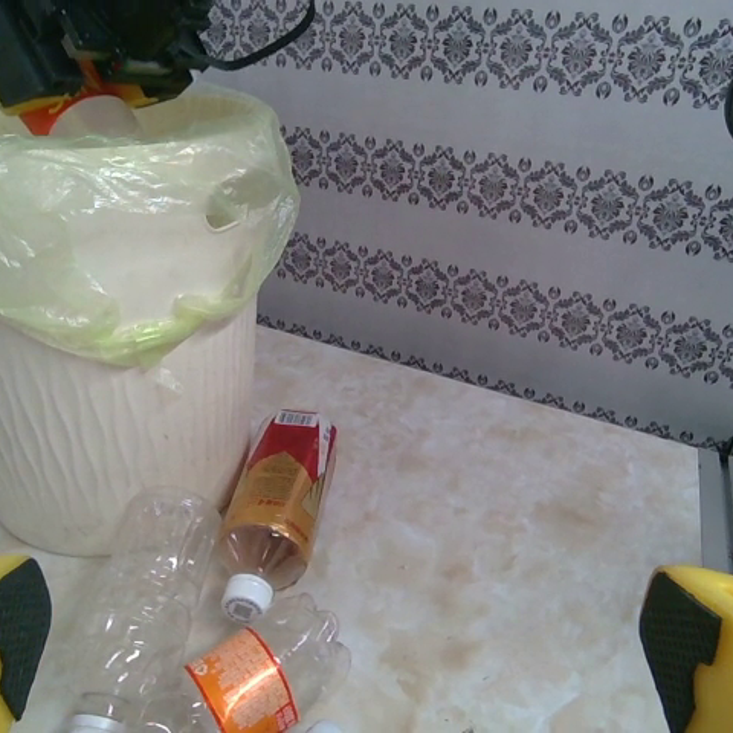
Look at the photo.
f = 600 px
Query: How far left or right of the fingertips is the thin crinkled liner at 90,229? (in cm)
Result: left 12.9 cm
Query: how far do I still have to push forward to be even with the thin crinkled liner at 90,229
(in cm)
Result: roughly 23.4 cm
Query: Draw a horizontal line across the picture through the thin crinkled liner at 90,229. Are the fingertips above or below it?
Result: below
